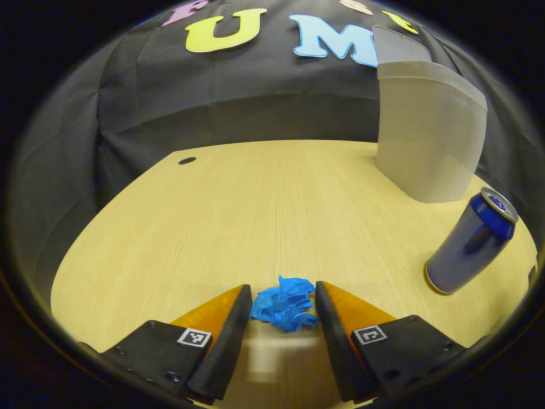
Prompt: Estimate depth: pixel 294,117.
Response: 0.569 m.

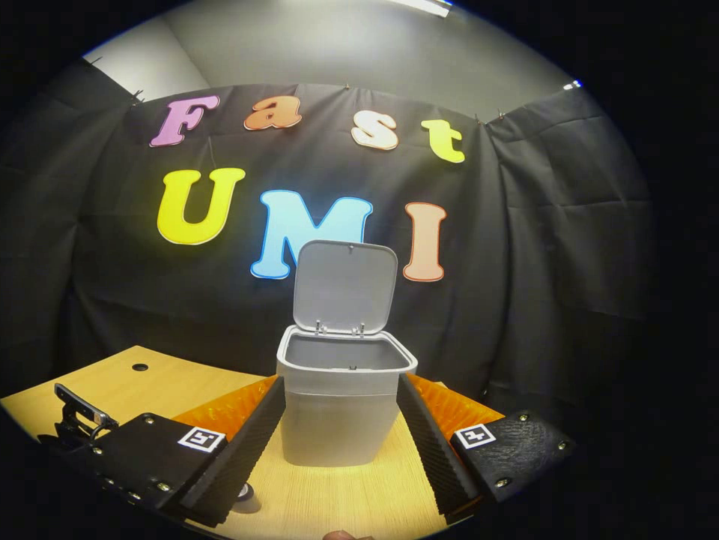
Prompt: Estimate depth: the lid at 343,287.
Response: 0.448 m.

